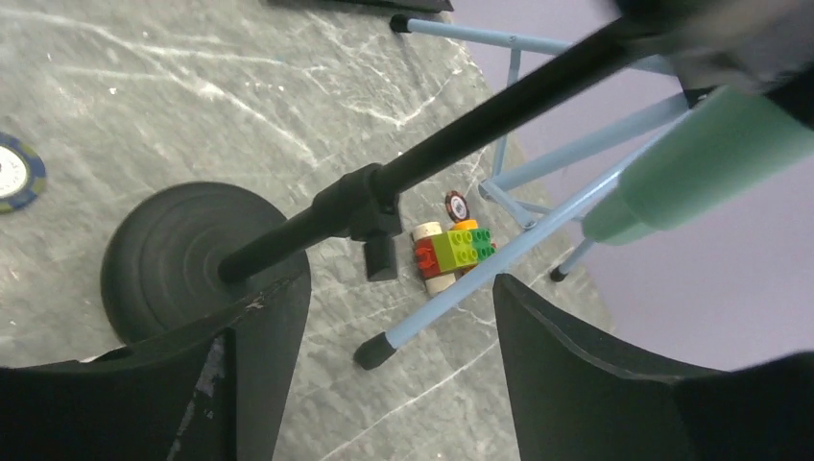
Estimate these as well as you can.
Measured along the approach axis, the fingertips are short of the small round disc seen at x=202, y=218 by 75 millimetres.
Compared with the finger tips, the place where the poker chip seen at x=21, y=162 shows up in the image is higher.
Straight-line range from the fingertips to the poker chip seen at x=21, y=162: 193 millimetres.
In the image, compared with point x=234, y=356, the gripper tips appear higher.
